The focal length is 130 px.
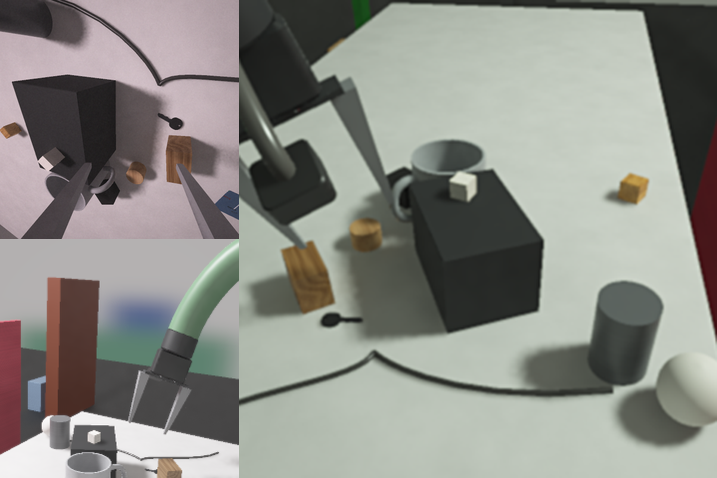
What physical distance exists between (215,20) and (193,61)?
0.147ft

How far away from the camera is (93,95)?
169 millimetres

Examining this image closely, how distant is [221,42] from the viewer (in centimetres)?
14.1

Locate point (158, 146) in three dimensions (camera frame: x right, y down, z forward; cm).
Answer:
(7.0, 4.8, 23.1)

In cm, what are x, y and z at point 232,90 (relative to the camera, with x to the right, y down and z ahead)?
(14.4, -3.6, 15.3)

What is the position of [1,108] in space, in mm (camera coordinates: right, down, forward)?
(-302, -27, 385)

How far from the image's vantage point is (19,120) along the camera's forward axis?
374 millimetres

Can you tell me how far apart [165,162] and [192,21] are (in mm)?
216

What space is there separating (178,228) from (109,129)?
29.1cm

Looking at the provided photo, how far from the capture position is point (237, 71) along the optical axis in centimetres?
14.4

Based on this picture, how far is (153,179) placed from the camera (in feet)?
0.874

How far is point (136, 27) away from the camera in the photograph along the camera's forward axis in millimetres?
174

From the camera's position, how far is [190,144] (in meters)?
0.180

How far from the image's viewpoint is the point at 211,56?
0.150m

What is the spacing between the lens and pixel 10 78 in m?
0.321

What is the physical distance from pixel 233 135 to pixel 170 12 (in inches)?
7.20
